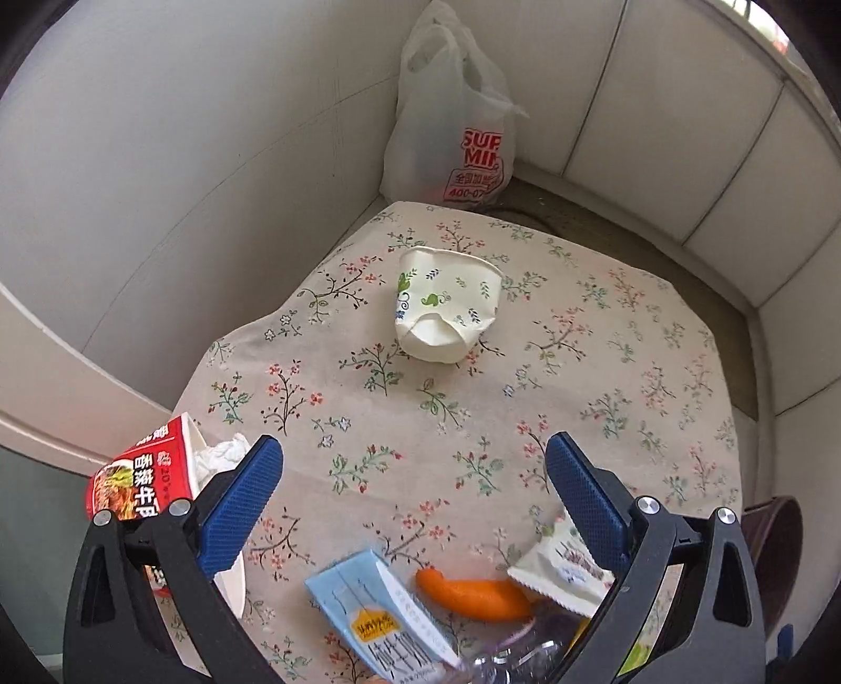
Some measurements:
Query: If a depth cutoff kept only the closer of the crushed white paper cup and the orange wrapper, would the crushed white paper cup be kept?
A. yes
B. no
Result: B
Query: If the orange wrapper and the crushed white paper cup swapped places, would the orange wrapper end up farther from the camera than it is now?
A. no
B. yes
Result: B
